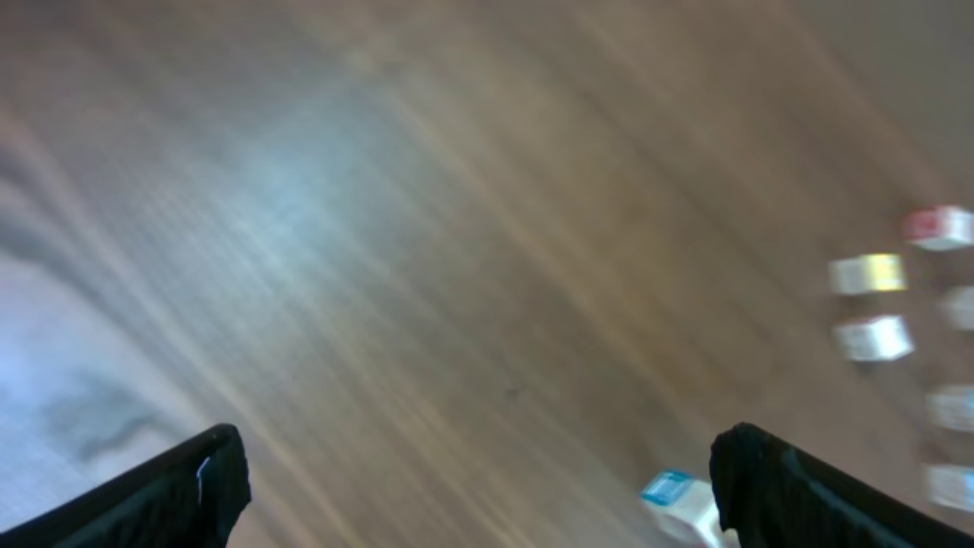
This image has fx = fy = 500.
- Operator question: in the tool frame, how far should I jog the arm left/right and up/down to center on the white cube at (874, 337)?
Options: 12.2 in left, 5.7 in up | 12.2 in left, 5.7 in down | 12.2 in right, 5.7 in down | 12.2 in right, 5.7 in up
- 12.2 in right, 5.7 in down
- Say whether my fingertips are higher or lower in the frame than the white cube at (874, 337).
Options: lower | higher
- lower
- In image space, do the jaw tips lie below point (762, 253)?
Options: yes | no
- yes
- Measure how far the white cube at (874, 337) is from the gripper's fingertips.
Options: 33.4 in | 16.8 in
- 16.8 in
